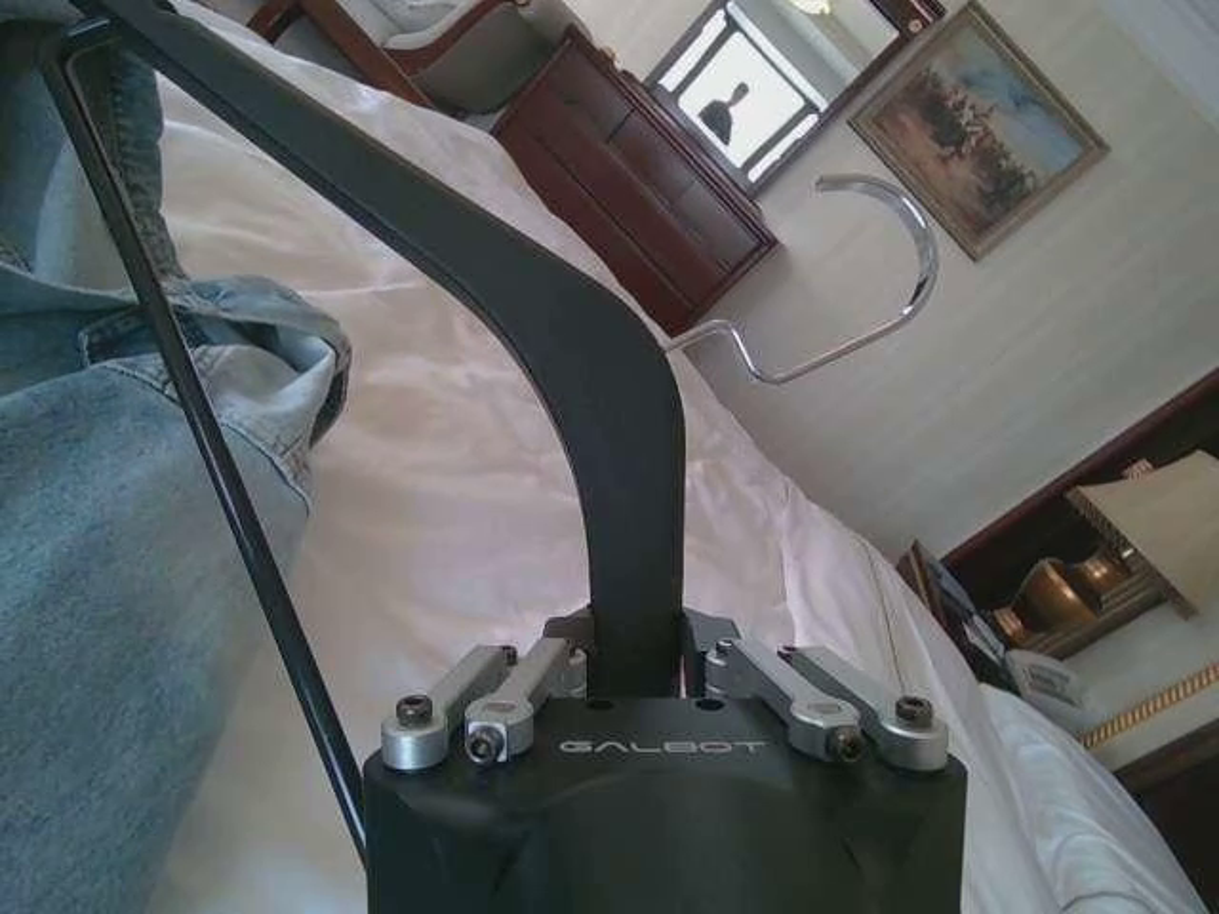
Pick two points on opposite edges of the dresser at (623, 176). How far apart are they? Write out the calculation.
Physical span ≈ 114.5 cm
Edges: (534, 82), (729, 288)
Apparent span = √((729 - 534)² + (288 - 82)²) = 284 px
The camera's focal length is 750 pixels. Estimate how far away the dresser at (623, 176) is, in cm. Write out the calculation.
Depth = focal length · physical span / apparent span = 750 · 114.5 / 284 = 302.4 cm
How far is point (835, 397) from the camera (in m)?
3.521
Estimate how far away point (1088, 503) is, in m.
2.105
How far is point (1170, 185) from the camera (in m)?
2.952
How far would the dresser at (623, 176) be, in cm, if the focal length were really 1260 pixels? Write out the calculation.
Depth = focal length · physical span / apparent span = 1260 · 114.5 / 284 = 508.0 cm
